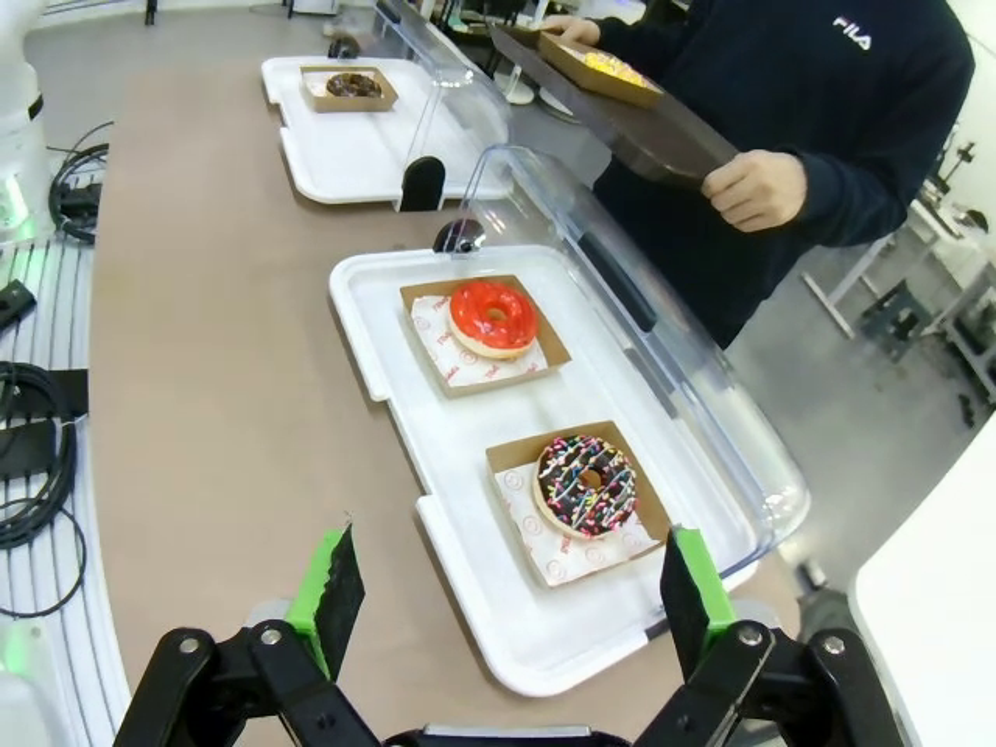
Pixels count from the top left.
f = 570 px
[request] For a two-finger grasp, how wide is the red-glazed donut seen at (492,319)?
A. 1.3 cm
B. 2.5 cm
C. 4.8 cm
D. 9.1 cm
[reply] D
